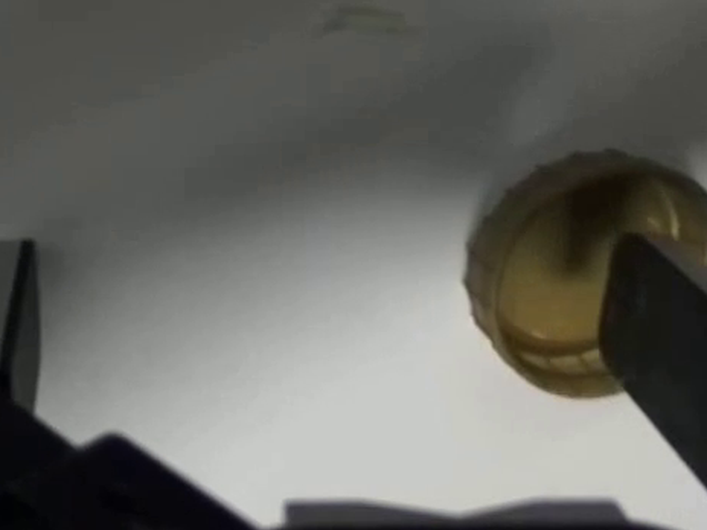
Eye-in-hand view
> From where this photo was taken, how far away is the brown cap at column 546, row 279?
I'd say 7.0 inches.
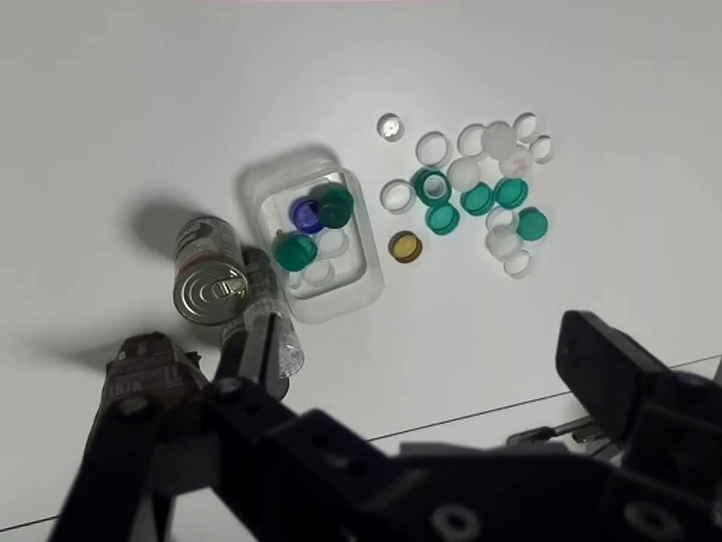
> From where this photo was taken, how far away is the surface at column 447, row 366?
I'd say 31.2 inches.
